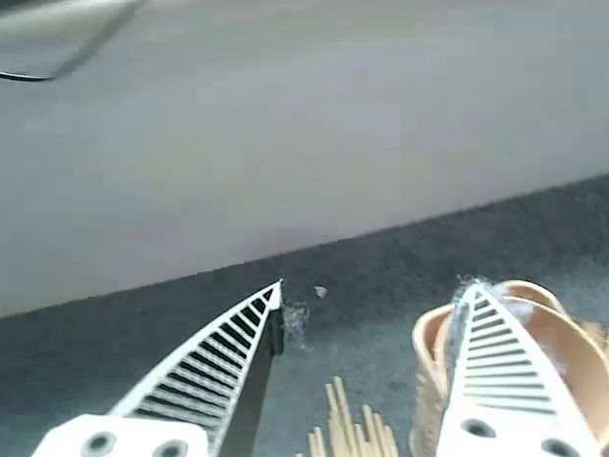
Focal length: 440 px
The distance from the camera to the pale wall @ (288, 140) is 0.357 metres.
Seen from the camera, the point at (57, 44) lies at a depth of 0.255 metres.
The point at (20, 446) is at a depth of 0.355 metres.
